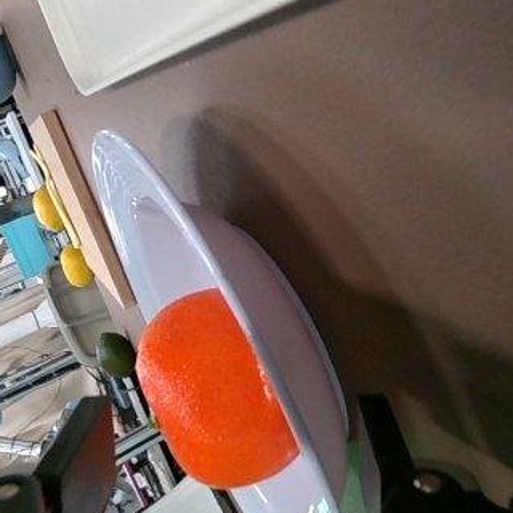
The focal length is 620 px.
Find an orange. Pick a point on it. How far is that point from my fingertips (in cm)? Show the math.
Where the fingertips would meet: at (233, 419), depth ≈ 16.4 cm
Orange: at (215, 391), depth ≈ 20.7 cm
Forward = object depth - fingertip depth = 20.7 - 16.4 = 4.3 cm
Right of the fingertips ≈ -0.9 cm
Down from the fingertips ≈ 0.7 cm
Total distance = √(forward² + right² + down²) = √(4.3² + (-0.9)² + 0.7²) = 4.4 cm
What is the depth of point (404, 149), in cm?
13.2
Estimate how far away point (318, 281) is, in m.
0.203
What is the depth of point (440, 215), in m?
0.130
